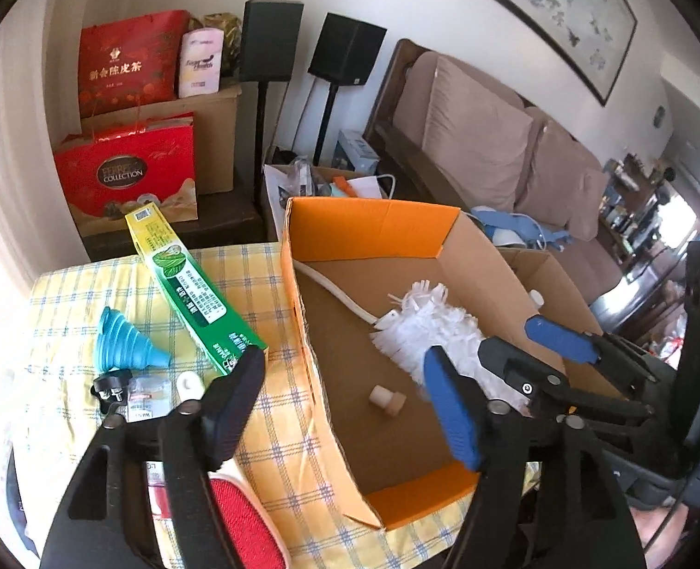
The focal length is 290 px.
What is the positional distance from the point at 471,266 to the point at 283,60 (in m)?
0.637

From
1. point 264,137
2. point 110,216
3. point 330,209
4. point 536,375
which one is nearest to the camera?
point 536,375

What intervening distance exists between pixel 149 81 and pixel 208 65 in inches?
5.53

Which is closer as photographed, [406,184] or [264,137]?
[406,184]

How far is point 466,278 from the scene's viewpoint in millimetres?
379

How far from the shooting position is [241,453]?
0.668ft

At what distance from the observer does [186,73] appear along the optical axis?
0.415m

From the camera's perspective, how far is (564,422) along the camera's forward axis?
67 mm

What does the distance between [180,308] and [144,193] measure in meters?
0.441

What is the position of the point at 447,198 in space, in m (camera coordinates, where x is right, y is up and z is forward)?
(0.232, 0.202, 0.632)

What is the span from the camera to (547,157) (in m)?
1.048

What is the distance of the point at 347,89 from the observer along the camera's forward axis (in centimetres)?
87.6

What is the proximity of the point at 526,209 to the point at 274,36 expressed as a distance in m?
1.260

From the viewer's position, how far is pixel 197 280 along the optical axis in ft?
0.764

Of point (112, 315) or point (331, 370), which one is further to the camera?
point (331, 370)

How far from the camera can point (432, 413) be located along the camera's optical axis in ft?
0.889

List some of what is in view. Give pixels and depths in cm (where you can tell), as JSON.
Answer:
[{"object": "blue funnel", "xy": [126, 338], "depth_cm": 19.2}, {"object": "red brush", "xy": [244, 525]}, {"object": "small cork", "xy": [387, 398], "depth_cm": 25.5}, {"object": "yellow checked tablecloth", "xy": [272, 303], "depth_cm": 30.8}, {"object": "white fluffy duster", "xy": [434, 336], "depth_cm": 26.6}, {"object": "brown sofa", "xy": [484, 132], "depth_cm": 82.7}]

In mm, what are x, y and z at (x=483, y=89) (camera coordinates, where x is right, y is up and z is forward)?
(493, 701, 773)
